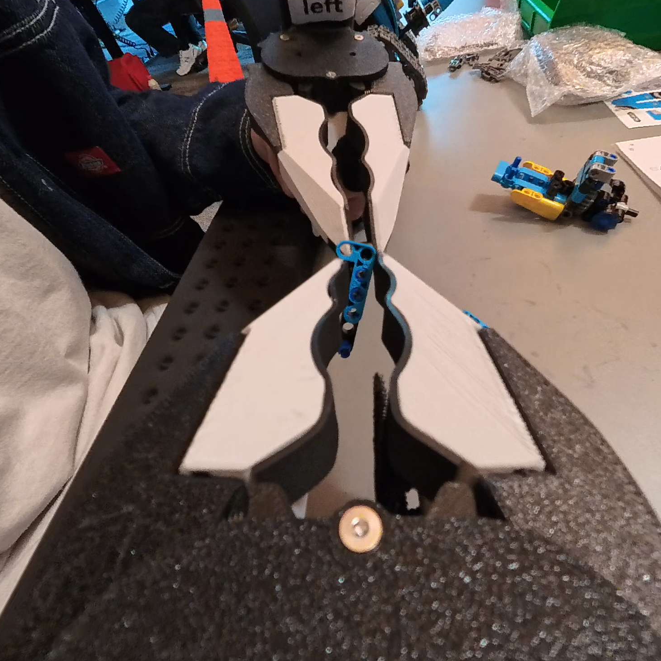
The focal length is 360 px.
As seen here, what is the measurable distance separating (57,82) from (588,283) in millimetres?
368

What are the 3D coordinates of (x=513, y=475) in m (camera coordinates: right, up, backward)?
(0.032, -0.025, -0.063)

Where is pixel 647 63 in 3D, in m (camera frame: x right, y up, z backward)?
(0.295, 0.248, -0.285)

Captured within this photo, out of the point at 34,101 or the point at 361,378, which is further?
the point at 34,101

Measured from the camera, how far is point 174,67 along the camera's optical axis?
312.0 cm

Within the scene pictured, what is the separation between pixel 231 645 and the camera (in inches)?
1.83

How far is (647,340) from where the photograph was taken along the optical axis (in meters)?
0.19

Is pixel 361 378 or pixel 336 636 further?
pixel 361 378

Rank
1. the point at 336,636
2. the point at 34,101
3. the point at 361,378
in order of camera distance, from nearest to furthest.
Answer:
1. the point at 336,636
2. the point at 361,378
3. the point at 34,101

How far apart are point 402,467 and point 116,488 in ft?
0.17

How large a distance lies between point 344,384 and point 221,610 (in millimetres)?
173

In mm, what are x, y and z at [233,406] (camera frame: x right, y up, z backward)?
(-19, -15, -79)

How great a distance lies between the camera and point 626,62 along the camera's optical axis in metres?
0.29

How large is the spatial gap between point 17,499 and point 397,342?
248 mm

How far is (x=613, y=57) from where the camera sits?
0.966ft

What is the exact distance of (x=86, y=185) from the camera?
0.30 meters

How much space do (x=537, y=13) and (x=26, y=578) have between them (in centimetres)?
66.3

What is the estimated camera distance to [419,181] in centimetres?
32.1

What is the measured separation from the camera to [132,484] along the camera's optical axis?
6.7 centimetres

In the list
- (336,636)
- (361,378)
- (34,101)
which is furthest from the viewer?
(34,101)

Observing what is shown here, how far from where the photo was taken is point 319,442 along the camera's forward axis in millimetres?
74

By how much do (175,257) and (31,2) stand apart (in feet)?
0.64
